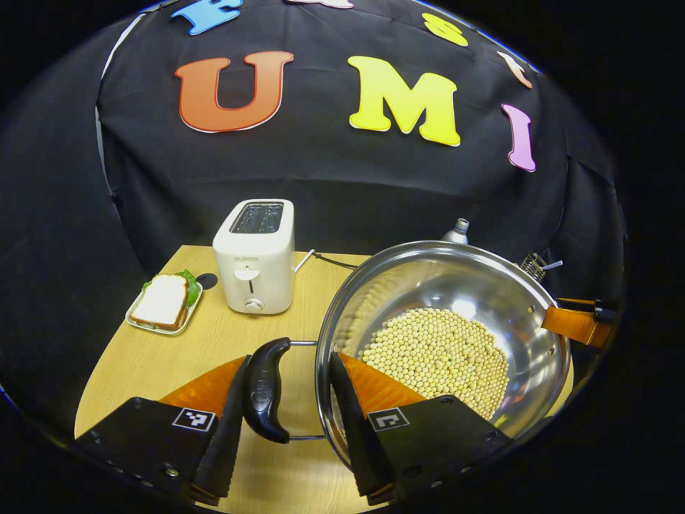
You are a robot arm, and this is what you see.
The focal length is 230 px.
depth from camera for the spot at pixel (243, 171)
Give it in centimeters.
51.6

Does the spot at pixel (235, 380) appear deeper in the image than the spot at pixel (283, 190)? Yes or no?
No.

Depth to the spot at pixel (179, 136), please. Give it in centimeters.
39.9

